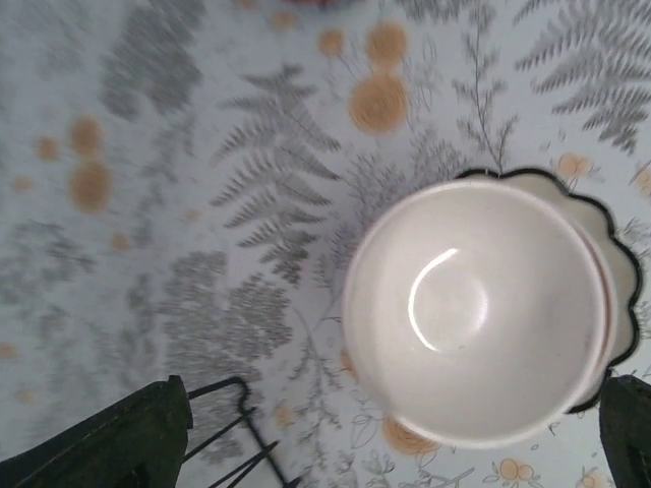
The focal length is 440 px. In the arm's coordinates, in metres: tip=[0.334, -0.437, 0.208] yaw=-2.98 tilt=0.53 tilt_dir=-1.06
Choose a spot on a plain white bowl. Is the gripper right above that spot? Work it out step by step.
Plain white bowl: at (475, 304)
Going straight down, the gripper lands at: (445, 321)
Offset right in the picture ≈ 0.017 m
Offset up in the picture ≈ 0.008 m
Picture right, in the arm's axes = (cos(yaw), sin(yaw)) = (cos(-2.98), sin(-2.98)) = (-0.987, -0.161)
Picture up, in the arm's axes = (-sin(yaw), cos(yaw)) = (0.161, -0.987)
Move = offset right * picture right + offset up * picture up = 0.017 * (-0.987, -0.161) + 0.008 * (0.161, -0.987) = (-0.015, -0.011) m
Target = tip + move = (0.334, -0.437) + (-0.015, -0.011) = (0.319, -0.448) m
Length of the move = sqrt((-0.015)^2 + (-0.011)^2) = 0.019 m
Lined up (within 0.02 m)? 0.019 < 0.02, so yes
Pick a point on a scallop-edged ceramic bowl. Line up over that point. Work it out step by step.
Scallop-edged ceramic bowl: at (532, 180)
Going straight down, the gripper lands at: (445, 321)
Offset right in the picture ≈ 0.048 m
Offset up in the picture ≈ 0.074 m
Picture right, in the arm's axes = (cos(yaw), sin(yaw)) = (cos(-2.98), sin(-2.98)) = (-0.987, -0.161)
Picture up, in the arm's axes = (-sin(yaw), cos(yaw)) = (0.161, -0.987)
Move = offset right * picture right + offset up * picture up = 0.048 * (-0.987, -0.161) + 0.074 * (0.161, -0.987) = (-0.035, -0.081) m
Target = tip + move = (0.334, -0.437) + (-0.035, -0.081) = (0.299, -0.518) m
Length of the move = sqrt((-0.035)^2 + (-0.081)^2) = 0.088 m
Already lined up (within 0.02 m)? 0.088 >= 0.02, so no
